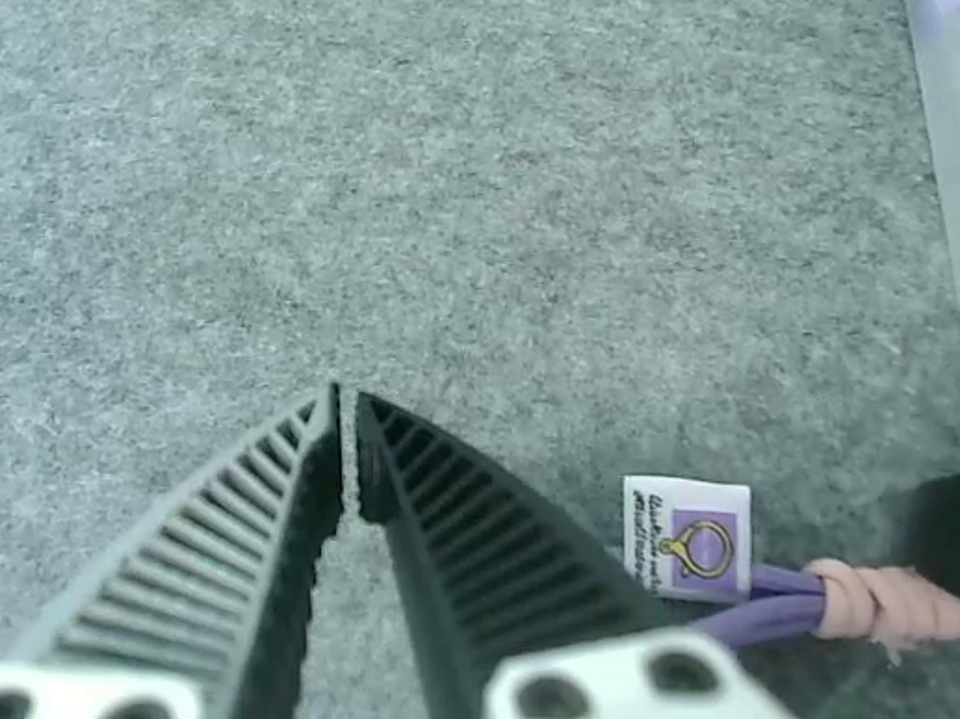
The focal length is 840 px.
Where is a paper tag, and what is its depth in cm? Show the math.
Pixel: (689, 528)
Endpoints: (687, 480), (687, 599)
Span in pixels = 599 − 480 = 119 px
True span ≈ 2.7 cm
Depth = focal length × true span ÷ span in pixels = 840 × 2.7 ÷ 119 = 19.1 cm
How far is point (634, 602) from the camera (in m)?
0.085
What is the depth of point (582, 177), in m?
0.267
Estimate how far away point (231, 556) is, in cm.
9.4
